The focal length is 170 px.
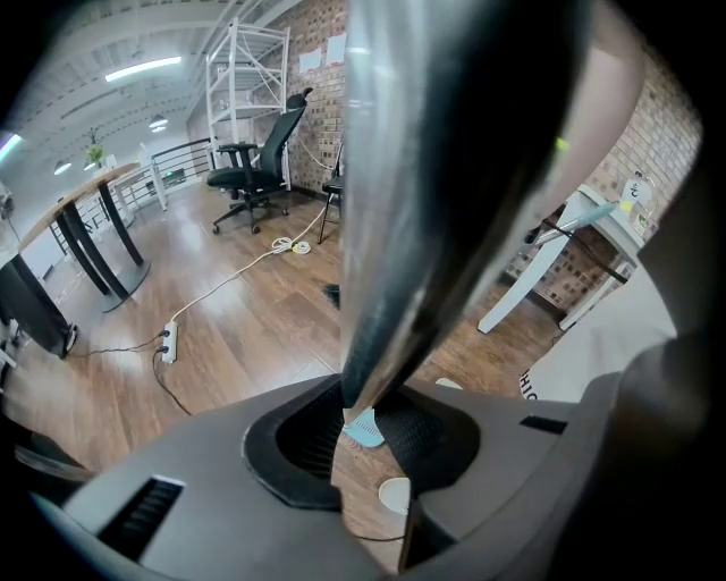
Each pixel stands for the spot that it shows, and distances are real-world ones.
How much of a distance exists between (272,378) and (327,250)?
826 millimetres

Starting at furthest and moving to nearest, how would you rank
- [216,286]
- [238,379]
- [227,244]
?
1. [227,244]
2. [216,286]
3. [238,379]

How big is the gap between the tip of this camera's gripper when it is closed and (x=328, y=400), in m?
0.04

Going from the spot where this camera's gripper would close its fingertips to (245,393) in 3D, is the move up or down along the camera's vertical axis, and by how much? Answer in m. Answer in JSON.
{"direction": "down", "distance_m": 0.324}

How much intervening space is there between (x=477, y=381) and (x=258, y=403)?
2.743 feet

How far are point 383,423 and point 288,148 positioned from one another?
2.61 meters

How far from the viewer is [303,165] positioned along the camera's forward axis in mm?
1726

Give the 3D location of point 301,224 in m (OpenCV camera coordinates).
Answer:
(-0.502, -0.526, 1.352)

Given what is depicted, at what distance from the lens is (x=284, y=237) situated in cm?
116.7

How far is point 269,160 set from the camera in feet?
3.62

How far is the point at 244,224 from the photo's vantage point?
51.00 inches

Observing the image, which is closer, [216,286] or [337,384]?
[337,384]

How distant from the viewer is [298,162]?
1743 millimetres

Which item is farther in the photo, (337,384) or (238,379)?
(238,379)

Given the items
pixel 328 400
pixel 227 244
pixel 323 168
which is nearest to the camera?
pixel 328 400

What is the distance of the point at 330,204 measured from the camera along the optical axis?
1.63 meters

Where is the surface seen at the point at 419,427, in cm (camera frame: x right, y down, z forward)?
(2.6, 6.4, 6.2)

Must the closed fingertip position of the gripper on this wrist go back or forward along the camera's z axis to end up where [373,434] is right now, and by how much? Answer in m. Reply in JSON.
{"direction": "forward", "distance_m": 0.341}

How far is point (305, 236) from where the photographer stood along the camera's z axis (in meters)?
1.21

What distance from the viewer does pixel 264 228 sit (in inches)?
49.46

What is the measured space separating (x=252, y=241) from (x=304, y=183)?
47.10 inches

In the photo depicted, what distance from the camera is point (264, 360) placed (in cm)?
57.7

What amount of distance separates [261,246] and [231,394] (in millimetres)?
933

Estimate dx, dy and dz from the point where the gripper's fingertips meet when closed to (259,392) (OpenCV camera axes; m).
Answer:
(-0.364, 0.318, 0.383)

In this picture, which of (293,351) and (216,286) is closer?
(293,351)

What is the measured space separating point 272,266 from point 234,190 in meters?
0.86

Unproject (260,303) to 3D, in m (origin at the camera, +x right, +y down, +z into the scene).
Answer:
(-0.486, 0.083, 0.758)
